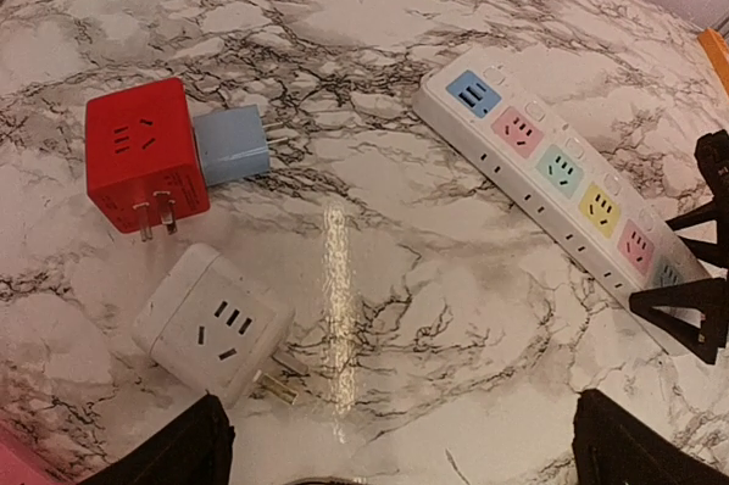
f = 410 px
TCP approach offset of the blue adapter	0.157 m
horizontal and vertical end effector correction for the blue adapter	0.098 m left and 0.026 m up
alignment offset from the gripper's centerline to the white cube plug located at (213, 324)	0.078 m left and 0.022 m down
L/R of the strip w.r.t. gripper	right
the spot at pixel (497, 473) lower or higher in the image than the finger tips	lower
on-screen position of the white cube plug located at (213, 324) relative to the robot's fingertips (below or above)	above
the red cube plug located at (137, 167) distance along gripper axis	0.101 m
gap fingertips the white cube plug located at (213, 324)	0.100 m
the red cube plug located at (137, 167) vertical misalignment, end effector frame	0.034 m up
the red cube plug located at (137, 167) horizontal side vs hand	left
